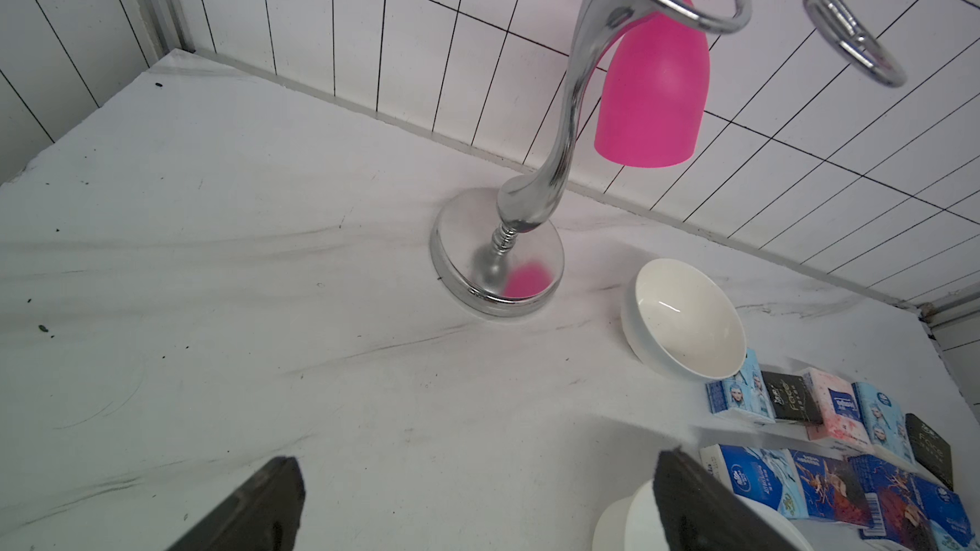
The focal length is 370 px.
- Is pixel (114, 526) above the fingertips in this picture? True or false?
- false
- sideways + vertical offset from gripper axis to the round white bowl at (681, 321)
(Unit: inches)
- 9.2 inches to the right, 5.9 inches down
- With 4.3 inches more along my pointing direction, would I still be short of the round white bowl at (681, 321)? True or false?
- true
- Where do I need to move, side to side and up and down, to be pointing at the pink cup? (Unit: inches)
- 5.3 inches to the right, 2.6 inches up
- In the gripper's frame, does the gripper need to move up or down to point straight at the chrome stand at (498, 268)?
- down
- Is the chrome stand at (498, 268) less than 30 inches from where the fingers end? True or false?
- true
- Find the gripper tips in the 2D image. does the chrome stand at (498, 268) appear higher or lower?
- higher
